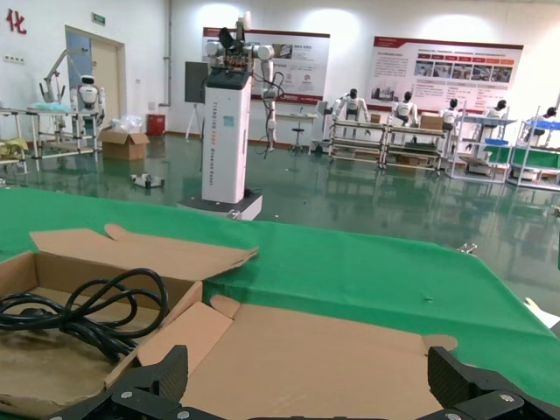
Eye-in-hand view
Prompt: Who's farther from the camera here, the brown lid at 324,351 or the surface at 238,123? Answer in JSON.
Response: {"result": "surface at 238,123"}

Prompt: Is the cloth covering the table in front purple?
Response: No, it's green.

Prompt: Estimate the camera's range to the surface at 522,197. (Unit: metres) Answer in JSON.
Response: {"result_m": 5.12}

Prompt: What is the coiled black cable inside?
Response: The coiled black cable is inside an open cardboard box.

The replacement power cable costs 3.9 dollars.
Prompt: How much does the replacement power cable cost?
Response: The replacement power cable costs 3.9 dollars.

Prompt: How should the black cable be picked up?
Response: Grip a bundle of its loops together and lift gently so that it doesn't snag or tangle.

